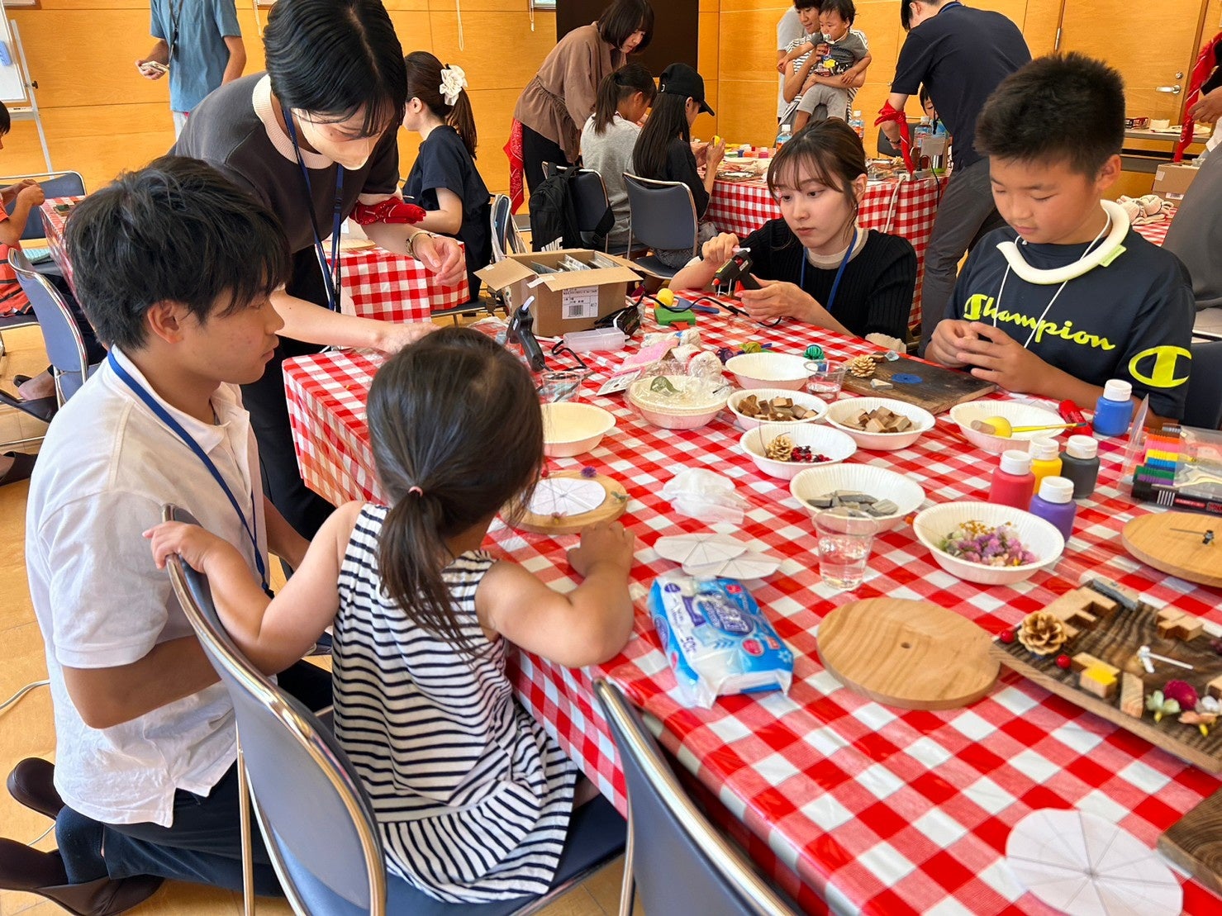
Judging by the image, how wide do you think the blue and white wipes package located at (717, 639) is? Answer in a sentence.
Side to side, the width of the blue and white wipes package located at (717, 639) is about 11 centimetres.
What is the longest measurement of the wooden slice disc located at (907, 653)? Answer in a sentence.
Judging from the image, the wooden slice disc located at (907, 653) is about 17 centimetres long.
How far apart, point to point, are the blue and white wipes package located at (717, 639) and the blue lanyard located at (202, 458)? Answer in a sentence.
The segment joining the blue and white wipes package located at (717, 639) and the blue lanyard located at (202, 458) has a length of 65 centimetres.
